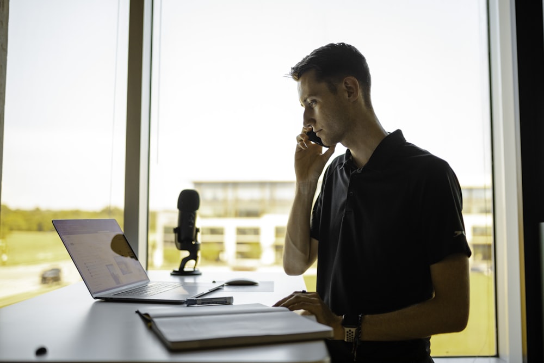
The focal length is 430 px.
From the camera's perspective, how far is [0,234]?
4.89 ft

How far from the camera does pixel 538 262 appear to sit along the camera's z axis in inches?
88.3

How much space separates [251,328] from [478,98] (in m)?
2.15

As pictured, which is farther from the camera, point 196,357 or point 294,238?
point 294,238

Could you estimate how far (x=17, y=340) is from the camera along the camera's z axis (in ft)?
2.75

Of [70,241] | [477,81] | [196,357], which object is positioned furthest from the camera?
[477,81]

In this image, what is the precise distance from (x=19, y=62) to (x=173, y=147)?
1.02 m

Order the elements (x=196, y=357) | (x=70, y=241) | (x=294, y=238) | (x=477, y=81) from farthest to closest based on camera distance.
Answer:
1. (x=477, y=81)
2. (x=294, y=238)
3. (x=70, y=241)
4. (x=196, y=357)

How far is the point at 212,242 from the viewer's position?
2.48 meters

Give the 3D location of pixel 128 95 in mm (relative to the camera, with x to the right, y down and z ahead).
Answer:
(-760, -454, 2273)

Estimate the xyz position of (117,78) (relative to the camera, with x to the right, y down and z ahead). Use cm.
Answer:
(-83, -55, 230)

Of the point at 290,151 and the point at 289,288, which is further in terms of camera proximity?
the point at 290,151

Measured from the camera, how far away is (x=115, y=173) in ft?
7.49

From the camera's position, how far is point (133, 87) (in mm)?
2279

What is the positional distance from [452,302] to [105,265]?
109 centimetres

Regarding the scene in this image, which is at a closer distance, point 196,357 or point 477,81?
point 196,357

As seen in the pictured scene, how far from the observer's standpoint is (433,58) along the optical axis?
2.44 m

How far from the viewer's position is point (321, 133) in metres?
1.64

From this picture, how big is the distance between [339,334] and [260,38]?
184cm

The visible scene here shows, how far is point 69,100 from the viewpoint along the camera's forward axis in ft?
6.31

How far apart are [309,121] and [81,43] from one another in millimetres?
1193

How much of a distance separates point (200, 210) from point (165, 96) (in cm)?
69

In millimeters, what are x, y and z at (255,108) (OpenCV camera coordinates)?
(-91, -418, 2451)
